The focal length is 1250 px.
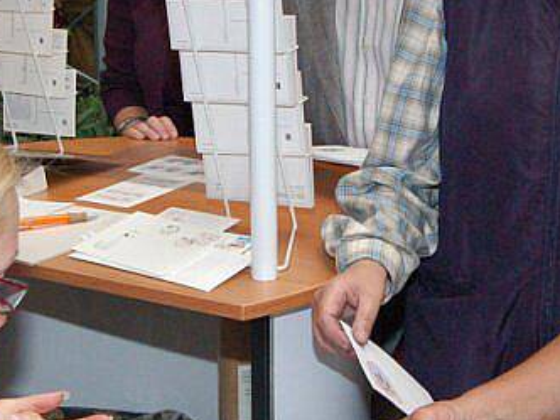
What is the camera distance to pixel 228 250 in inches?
93.0

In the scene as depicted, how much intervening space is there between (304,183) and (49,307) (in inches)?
35.6

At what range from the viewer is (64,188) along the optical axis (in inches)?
115

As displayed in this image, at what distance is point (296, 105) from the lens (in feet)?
7.61

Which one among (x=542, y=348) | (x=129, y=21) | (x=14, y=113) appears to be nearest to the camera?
(x=542, y=348)

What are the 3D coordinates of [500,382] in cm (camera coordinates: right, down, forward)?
(31, 24, 174)

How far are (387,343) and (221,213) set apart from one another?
18.1 inches

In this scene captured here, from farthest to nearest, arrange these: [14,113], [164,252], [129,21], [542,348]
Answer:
[129,21]
[14,113]
[164,252]
[542,348]

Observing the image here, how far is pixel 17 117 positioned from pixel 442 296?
3.90 feet

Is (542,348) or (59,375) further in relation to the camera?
(59,375)

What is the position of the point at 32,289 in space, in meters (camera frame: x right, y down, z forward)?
(-0.61, 0.20, 3.12)

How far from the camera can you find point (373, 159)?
221 cm

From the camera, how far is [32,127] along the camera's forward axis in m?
2.88

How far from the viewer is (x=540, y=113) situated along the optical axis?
2.03 meters

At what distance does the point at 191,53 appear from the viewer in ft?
7.71

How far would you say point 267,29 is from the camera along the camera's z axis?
6.76 feet

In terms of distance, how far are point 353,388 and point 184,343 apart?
77 cm

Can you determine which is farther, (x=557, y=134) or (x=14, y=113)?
(x=14, y=113)

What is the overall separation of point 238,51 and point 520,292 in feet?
2.24

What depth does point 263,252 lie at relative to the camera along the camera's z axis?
2232 mm

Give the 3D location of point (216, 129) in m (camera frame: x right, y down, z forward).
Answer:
(-0.13, -0.16, 2.48)

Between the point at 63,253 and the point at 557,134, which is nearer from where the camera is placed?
the point at 557,134

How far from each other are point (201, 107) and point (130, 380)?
94 cm
